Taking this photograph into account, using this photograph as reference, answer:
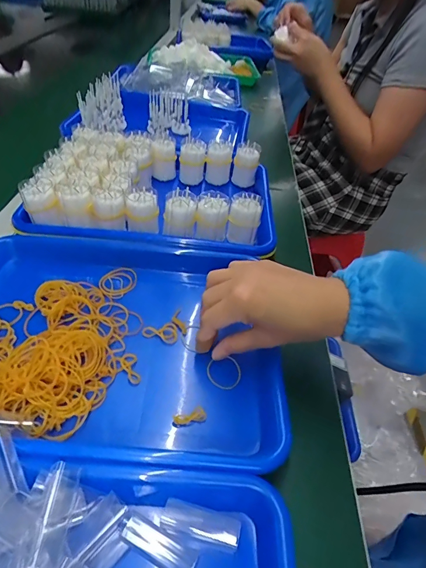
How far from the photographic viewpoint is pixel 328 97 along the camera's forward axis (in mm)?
822

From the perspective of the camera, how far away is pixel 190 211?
0.439 m

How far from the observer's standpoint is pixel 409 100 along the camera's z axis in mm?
733

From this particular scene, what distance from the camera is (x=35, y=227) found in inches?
17.07

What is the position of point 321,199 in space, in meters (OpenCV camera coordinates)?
(0.277, -0.214, 0.919)

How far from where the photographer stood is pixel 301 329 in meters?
0.297

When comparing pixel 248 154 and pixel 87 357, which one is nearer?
pixel 87 357

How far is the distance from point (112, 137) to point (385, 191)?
0.693 m

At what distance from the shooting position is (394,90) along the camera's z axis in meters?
0.711

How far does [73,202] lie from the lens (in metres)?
0.428

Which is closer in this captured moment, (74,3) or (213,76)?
(213,76)

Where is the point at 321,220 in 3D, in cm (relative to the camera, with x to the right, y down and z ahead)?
(28.0, -16.3, 93.0)

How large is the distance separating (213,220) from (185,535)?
0.316m

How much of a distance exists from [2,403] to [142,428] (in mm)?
116

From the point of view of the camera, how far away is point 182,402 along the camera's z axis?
327mm

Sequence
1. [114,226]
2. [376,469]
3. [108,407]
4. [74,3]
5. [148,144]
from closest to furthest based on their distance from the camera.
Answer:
[108,407], [114,226], [148,144], [376,469], [74,3]

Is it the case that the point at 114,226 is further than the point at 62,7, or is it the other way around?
the point at 62,7

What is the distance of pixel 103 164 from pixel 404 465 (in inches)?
34.57

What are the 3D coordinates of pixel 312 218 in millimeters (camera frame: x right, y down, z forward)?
(255, -167, 928)

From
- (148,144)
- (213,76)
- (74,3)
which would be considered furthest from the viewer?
(74,3)

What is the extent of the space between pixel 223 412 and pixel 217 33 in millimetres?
1223

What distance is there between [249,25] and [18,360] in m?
1.859

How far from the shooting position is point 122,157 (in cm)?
49.7
